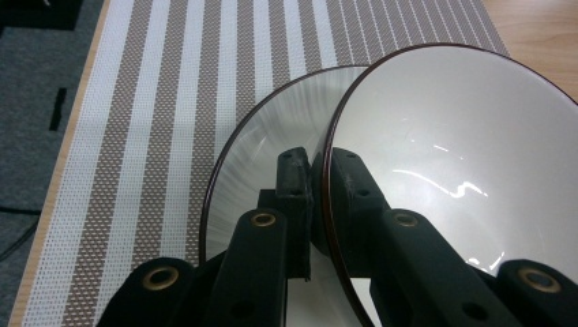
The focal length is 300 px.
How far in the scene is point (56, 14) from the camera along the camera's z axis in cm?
96.8

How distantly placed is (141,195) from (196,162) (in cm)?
3.1

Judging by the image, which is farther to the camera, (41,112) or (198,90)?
(41,112)

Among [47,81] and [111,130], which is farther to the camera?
[47,81]

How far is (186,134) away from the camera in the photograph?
16.2cm

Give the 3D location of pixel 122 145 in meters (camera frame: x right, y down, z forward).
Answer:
(-0.087, -0.010, 0.153)

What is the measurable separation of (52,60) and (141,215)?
1057 millimetres

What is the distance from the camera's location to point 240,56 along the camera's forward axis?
0.630 feet

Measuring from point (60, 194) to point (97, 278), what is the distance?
0.147 feet

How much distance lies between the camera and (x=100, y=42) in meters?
0.179

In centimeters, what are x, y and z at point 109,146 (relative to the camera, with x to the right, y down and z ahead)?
(-9.2, -0.9, 15.2)

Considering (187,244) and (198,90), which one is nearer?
(187,244)

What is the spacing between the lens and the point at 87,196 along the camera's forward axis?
13.9 cm

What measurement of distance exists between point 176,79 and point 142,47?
3.3 centimetres

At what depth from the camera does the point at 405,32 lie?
9.10 inches

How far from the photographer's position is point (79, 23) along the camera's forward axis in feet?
3.181

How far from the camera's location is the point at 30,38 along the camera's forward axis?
3.001 feet

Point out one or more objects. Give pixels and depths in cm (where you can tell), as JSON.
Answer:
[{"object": "small bowl", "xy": [450, 157]}, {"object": "plate", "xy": [273, 136], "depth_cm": 14.7}]
